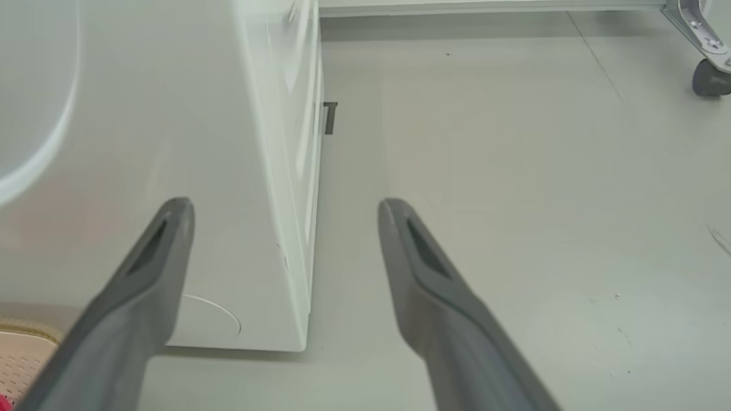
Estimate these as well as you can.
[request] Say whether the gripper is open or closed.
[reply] The gripper is open.
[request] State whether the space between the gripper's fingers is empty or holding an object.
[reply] The gripper isn't holding anything between its fingers.
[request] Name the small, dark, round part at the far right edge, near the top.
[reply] A castor wheel.
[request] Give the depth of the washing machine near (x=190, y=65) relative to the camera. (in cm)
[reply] 22.3
